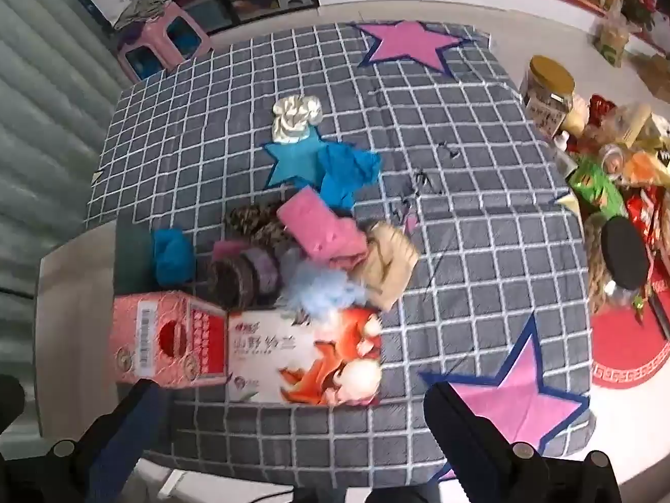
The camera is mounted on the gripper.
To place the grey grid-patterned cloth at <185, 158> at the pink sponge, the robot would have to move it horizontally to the right in the image.
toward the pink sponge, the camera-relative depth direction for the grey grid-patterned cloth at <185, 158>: closer
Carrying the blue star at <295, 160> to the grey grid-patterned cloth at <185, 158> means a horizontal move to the left in the frame.
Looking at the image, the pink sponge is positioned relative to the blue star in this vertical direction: down.
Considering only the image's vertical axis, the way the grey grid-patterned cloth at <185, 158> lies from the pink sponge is up.
